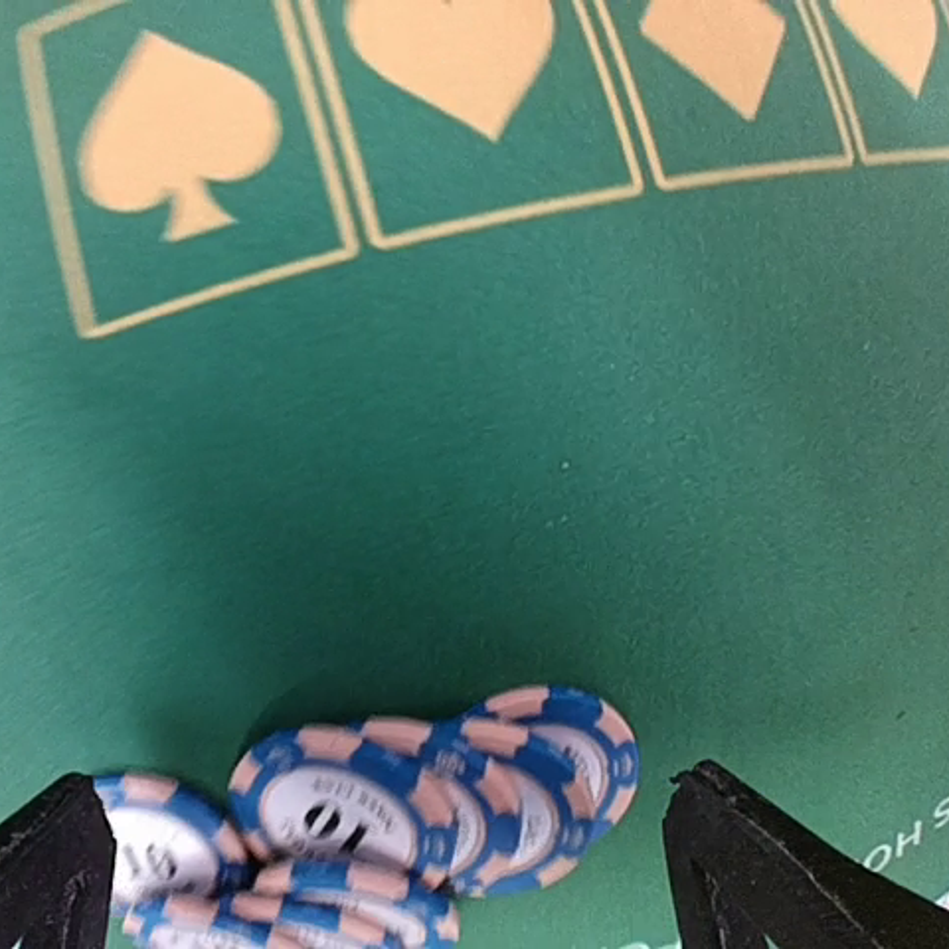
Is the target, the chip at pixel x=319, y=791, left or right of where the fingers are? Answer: left
